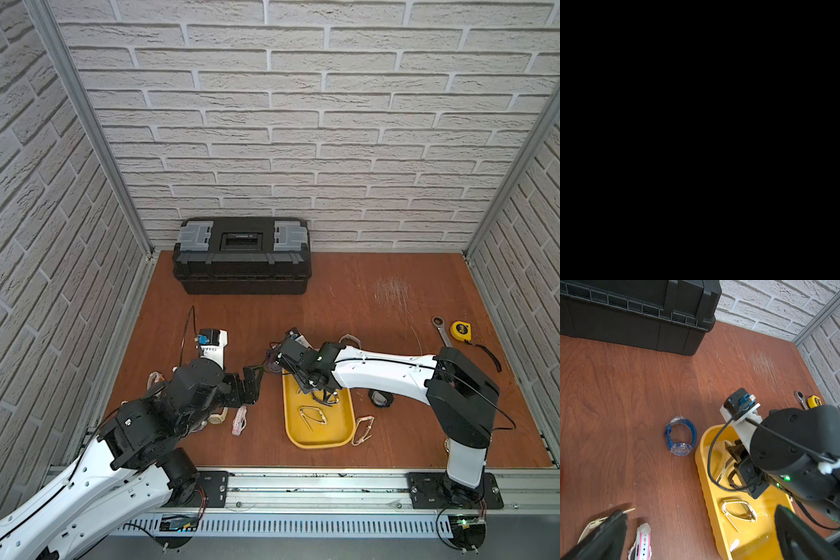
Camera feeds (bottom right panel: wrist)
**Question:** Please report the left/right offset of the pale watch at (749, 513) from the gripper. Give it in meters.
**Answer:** 0.096m to the right, more or less.

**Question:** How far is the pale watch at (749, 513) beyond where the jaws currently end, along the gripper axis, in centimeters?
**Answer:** 14.7cm along the approach axis.

